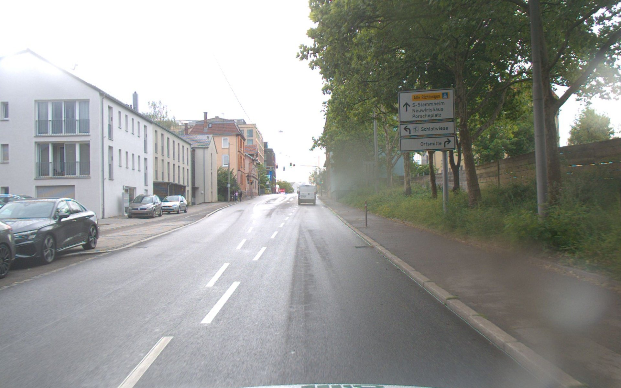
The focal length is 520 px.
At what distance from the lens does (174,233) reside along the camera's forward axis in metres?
20.2

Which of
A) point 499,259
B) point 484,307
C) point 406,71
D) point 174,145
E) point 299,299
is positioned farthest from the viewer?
point 174,145

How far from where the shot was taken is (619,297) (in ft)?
22.3

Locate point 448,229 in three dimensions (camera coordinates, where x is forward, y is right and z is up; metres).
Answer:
(16.54, 4.22, -1.17)

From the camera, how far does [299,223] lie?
83.8ft

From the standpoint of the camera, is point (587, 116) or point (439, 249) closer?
point (439, 249)

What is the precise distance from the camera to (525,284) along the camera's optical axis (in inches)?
312

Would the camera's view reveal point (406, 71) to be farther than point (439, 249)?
Yes

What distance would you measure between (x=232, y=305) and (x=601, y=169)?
607 inches

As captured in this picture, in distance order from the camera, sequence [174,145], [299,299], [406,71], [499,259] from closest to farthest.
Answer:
[299,299], [499,259], [406,71], [174,145]

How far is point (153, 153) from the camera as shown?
156ft

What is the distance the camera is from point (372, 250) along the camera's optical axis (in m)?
14.1

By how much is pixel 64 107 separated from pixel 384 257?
30361 millimetres

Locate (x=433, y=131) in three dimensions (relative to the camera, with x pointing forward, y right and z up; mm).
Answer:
(18846, 4256, 2033)

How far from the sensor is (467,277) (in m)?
8.72

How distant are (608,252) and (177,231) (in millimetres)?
16381

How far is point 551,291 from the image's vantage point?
7291 mm

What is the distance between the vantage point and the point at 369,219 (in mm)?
27399

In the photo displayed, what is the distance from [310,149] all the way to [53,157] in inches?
1302

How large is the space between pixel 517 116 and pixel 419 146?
30.3ft

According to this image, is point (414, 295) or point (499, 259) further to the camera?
point (499, 259)

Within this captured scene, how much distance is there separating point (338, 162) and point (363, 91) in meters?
46.0

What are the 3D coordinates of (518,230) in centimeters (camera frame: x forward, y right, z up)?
(1258, 490, -90)
